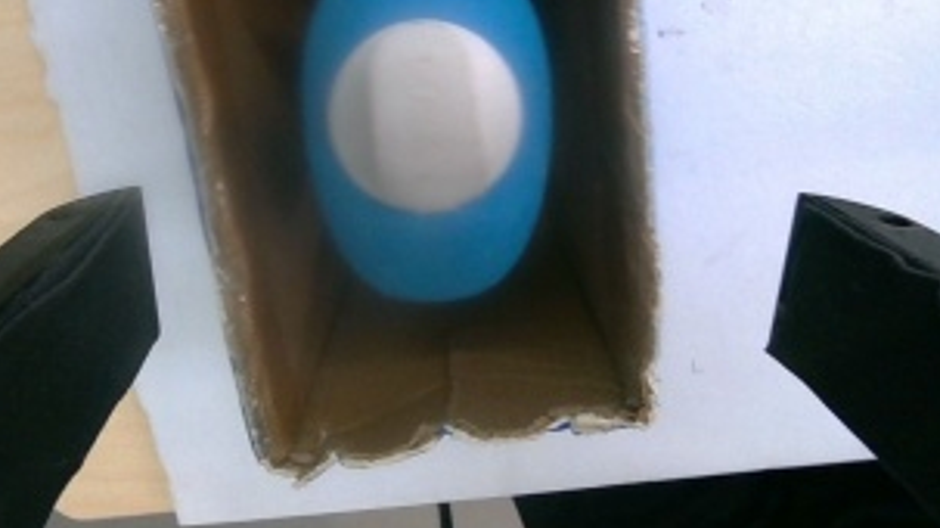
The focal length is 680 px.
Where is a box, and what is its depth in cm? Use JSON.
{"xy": [383, 377], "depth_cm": 19.9}
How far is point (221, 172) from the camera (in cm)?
15.4
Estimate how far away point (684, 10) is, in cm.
28.9
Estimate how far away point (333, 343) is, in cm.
22.6
